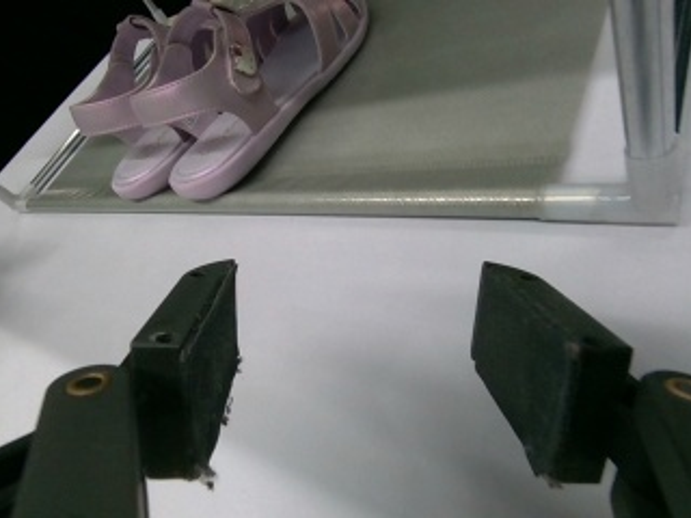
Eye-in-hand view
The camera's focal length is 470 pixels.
Question: Which one is more distant from the lens: the spot at pixel (29, 335) or the sandals at (223, 89)?
Answer: the spot at pixel (29, 335)

Question: Could you estimate how far the spot at pixel (324, 348) is from the camera?
Answer: approximately 16.7 cm

Question: Say which is more distant from the camera: the spot at pixel (283, 257) or the spot at pixel (314, 78).
Answer: the spot at pixel (314, 78)

Question: The spot at pixel (419, 171) or the spot at pixel (538, 495): which one is farther away from the camera?
Answer: the spot at pixel (419, 171)

Question: Need depth of the spot at pixel (249, 484) from the camera.
Answer: approximately 15.0 cm

